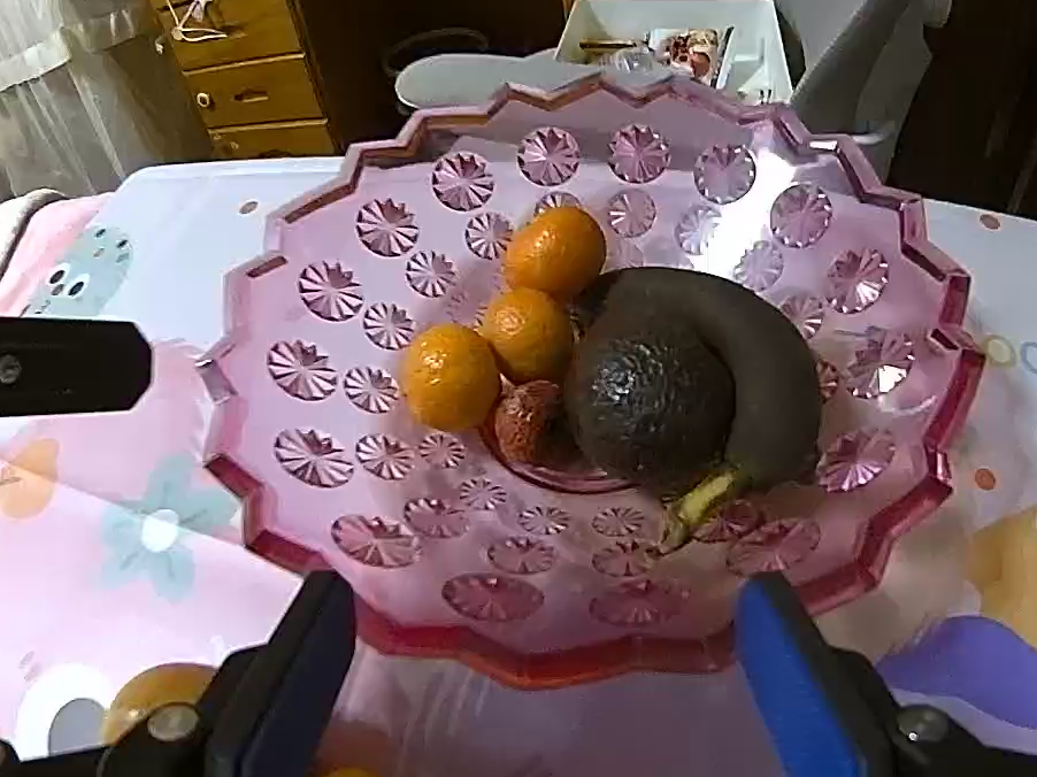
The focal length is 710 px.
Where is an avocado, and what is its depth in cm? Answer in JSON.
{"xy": [647, 391], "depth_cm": 22.8}
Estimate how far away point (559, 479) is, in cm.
26.5
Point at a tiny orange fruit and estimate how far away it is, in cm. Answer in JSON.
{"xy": [558, 251], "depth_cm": 27.9}
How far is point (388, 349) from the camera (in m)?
0.288
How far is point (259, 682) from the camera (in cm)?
8.5
